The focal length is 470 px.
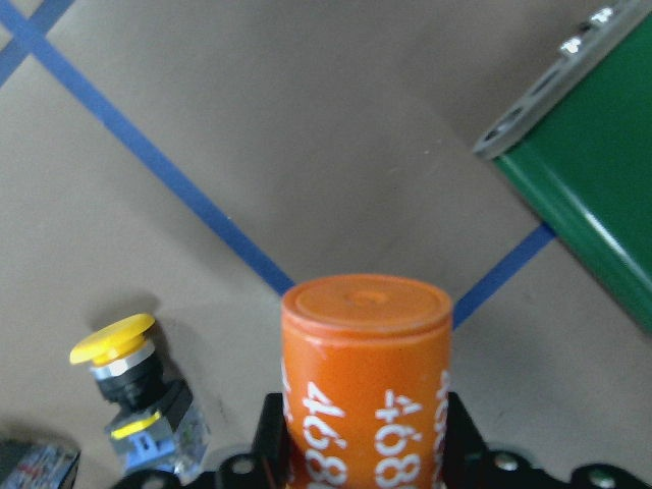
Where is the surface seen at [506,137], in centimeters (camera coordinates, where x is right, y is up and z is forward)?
(5.9, 3.6, 15.8)

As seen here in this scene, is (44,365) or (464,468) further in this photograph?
(44,365)

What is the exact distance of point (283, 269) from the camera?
0.237 m

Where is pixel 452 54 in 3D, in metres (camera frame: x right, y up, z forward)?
(0.057, 0.088, 0.220)

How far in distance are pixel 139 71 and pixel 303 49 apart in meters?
0.077

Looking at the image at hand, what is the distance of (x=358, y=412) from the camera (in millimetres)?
119

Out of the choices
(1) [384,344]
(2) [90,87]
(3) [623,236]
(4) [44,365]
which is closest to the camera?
(1) [384,344]

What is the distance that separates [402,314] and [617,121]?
101 mm

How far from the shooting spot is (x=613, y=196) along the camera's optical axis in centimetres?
16.0

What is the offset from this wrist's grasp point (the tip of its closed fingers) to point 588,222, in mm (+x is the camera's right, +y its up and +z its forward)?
(78, 66, 3)

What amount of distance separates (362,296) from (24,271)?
18.7 cm

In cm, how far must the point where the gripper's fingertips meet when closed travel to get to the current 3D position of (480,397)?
11.4

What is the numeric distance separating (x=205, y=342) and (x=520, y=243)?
16.6 cm

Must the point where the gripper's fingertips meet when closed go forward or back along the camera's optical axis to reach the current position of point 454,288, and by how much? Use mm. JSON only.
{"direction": "forward", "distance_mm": 77}

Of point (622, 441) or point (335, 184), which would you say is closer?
point (335, 184)

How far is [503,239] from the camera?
0.232 metres

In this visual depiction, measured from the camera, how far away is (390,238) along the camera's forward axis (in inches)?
9.21

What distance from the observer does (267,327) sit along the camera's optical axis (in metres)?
0.242

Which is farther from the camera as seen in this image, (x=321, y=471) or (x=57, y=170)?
(x=57, y=170)

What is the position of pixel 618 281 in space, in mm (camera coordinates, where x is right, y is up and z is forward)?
(106, -14, 172)

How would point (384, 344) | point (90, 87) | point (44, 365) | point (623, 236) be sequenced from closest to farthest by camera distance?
point (384, 344), point (623, 236), point (90, 87), point (44, 365)

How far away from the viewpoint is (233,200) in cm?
23.0

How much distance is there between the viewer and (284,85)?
0.222 metres

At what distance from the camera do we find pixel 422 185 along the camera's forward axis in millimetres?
229

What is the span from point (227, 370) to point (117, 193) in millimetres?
105

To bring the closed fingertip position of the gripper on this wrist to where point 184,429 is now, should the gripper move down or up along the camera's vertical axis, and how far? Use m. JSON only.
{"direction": "down", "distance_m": 0.031}

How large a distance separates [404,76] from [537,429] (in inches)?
7.74
